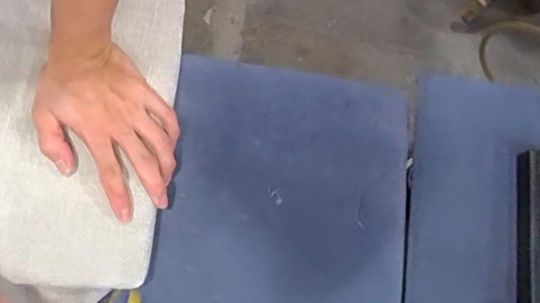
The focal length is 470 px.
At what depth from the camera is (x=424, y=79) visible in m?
0.559

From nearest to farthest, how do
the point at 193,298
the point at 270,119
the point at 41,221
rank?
the point at 41,221 < the point at 193,298 < the point at 270,119

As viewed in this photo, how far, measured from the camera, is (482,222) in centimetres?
51.0

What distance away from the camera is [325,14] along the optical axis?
1423 millimetres

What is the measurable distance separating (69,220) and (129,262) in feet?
0.227

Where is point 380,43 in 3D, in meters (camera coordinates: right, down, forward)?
(0.328, -0.325, 1.412)

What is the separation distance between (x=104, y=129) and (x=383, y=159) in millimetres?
300

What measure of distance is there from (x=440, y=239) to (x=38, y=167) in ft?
1.371

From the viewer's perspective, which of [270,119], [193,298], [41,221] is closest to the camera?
[41,221]

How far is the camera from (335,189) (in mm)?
513

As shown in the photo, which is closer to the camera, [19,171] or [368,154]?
[19,171]

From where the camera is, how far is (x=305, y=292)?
488mm

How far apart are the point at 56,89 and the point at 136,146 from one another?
9.1 cm

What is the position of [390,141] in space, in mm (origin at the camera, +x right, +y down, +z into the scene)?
(134, -12, 538)

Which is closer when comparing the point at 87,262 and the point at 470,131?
the point at 87,262

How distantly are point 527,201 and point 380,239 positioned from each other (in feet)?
0.514

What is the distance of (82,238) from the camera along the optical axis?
0.436 m

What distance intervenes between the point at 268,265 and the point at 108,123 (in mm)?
216

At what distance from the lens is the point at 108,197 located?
43.4 centimetres

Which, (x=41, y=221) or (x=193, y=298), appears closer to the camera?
(x=41, y=221)

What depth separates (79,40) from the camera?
41.3 cm

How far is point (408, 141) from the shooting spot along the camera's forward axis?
0.542 meters

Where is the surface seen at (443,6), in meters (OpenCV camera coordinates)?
(0.551, -0.467, 1.512)
